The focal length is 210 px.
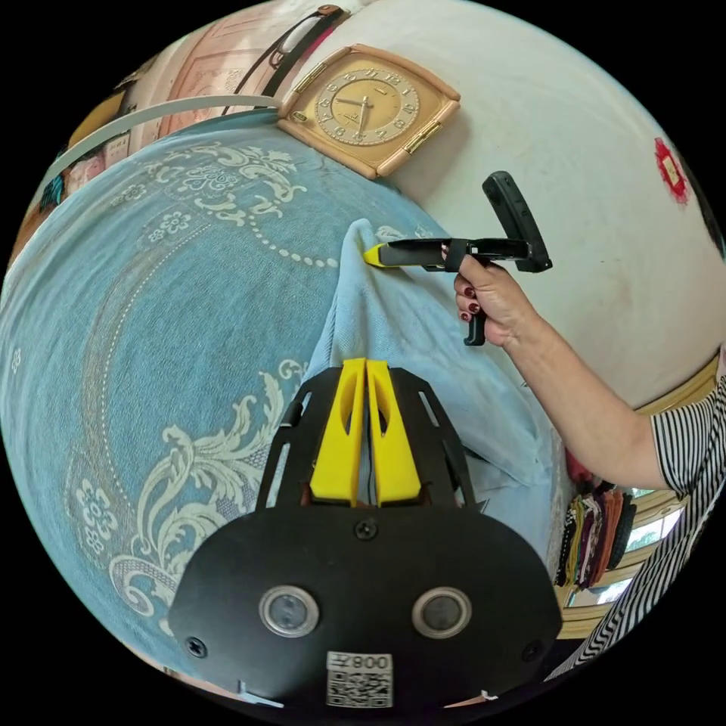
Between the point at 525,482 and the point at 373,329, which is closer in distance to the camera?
the point at 373,329

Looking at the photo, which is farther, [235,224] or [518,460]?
[518,460]

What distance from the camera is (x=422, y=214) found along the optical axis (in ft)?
1.897

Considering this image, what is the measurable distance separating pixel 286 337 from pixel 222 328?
68 mm

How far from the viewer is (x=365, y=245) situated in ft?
1.038

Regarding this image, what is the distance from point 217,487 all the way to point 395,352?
0.235 m

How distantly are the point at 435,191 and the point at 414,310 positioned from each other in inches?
24.06

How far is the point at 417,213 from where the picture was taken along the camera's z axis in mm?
557

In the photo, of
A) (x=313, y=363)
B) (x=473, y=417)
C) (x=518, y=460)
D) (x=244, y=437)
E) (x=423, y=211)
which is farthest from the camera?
(x=423, y=211)

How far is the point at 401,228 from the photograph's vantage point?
457mm

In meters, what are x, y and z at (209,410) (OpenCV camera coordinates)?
(-0.135, 0.035, 0.153)

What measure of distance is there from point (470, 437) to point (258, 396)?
27.1 centimetres

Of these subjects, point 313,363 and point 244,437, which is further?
point 313,363

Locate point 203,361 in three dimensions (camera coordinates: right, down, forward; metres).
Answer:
(-0.148, -0.008, 0.163)

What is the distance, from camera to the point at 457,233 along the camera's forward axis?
67.2 centimetres

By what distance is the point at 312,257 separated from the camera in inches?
10.90

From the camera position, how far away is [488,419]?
302 millimetres

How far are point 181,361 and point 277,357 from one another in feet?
0.318

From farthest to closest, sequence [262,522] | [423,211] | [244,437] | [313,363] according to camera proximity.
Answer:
[423,211] → [313,363] → [244,437] → [262,522]

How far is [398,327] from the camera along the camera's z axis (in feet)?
0.969

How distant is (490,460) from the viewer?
29.2cm

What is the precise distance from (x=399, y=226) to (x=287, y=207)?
0.962ft

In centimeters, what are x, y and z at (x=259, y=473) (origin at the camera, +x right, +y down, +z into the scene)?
(-9.2, 9.0, 16.1)
